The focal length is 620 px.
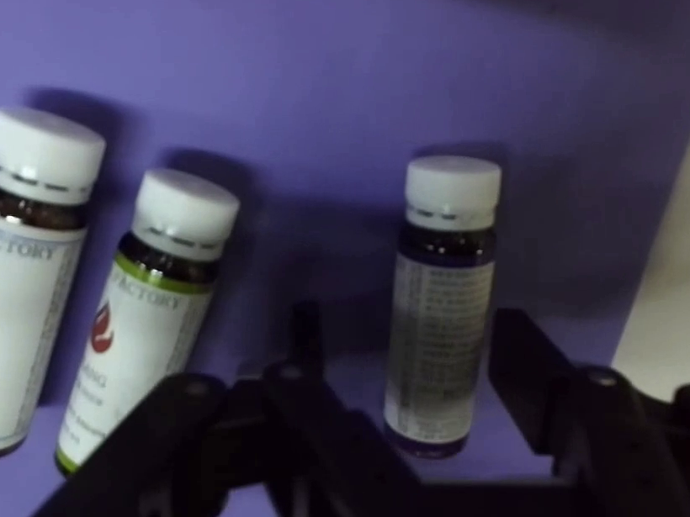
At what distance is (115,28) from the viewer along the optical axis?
134 mm

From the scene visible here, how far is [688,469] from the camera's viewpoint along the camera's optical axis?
0.395ft

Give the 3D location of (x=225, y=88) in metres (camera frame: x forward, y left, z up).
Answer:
(0.144, 0.028, 0.040)

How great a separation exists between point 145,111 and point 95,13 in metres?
0.023

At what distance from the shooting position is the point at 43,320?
131 millimetres

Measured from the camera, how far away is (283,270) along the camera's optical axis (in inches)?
6.47

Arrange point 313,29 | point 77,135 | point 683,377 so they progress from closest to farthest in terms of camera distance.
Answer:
point 77,135
point 313,29
point 683,377

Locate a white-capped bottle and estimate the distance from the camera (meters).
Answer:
(440,331), 0.158 meters

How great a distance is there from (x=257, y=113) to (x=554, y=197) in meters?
0.087

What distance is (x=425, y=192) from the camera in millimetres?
154

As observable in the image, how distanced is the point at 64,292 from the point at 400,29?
10.0 centimetres

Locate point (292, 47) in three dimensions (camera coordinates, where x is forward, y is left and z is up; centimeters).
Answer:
(14.5, 1.3, 4.9)

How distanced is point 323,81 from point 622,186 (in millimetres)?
93

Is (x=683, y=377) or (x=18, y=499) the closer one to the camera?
(x=18, y=499)

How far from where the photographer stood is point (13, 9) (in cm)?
12.7

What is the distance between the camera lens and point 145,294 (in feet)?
0.442

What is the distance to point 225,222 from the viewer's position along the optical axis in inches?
5.43

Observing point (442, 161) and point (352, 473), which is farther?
point (442, 161)
